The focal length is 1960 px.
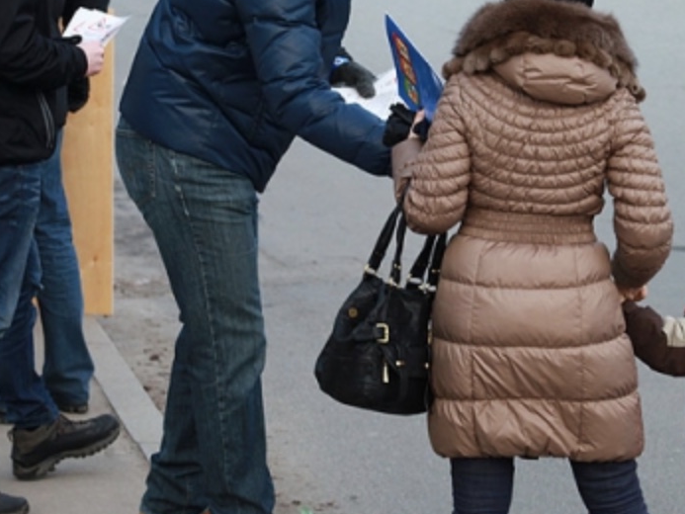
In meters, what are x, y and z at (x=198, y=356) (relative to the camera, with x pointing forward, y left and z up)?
(4.64, 0.34, -0.23)

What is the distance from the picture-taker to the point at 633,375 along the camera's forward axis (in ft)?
13.4

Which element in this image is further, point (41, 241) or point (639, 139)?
point (41, 241)

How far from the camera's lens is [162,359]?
7.42m

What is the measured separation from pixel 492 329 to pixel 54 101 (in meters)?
1.87

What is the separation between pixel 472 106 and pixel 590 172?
28cm

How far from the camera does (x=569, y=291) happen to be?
401cm

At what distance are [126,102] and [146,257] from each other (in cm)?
505

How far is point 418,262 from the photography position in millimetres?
4303

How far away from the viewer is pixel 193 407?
4.74 meters

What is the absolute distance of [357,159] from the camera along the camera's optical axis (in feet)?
13.8

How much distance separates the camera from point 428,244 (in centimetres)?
424

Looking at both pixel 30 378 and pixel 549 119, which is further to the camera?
pixel 30 378

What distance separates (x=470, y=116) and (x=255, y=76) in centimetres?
68

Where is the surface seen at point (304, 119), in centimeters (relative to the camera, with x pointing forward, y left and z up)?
(420, 8, 30)

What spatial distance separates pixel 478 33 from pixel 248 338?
3.41 feet

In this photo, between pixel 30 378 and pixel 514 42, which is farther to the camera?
pixel 30 378

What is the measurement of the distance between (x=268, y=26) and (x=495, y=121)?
1.89ft

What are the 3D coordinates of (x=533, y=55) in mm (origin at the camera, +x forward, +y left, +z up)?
(3933, -384, 405)

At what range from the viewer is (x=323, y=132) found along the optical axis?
4.17m

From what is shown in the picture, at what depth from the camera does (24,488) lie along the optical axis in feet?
18.2
